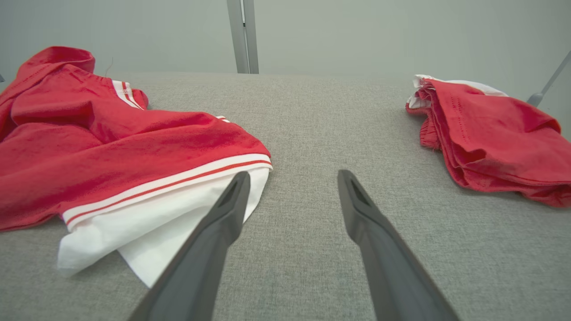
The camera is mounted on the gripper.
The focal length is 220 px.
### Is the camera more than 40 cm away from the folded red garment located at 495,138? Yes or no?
no

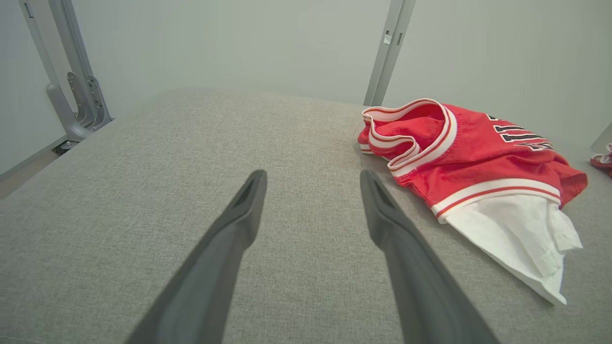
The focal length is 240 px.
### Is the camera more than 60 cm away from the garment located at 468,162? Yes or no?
no

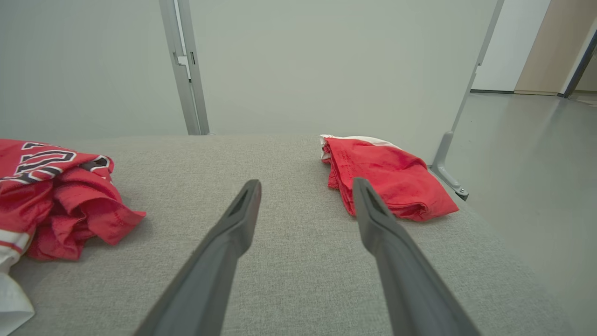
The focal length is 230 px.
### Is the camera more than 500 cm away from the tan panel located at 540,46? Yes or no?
no

